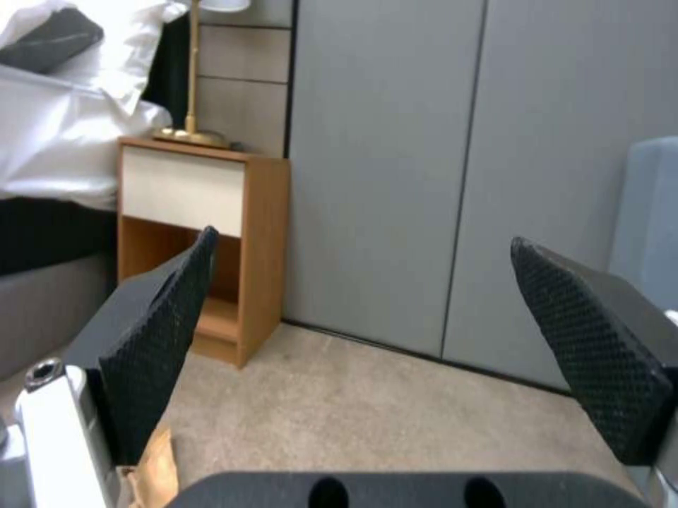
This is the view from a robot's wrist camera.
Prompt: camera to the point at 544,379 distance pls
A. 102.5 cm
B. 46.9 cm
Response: A. 102.5 cm

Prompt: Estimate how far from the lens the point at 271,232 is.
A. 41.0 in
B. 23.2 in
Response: A. 41.0 in

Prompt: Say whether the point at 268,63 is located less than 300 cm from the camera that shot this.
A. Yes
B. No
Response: A. Yes

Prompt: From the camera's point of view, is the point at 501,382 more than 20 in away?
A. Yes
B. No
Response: A. Yes

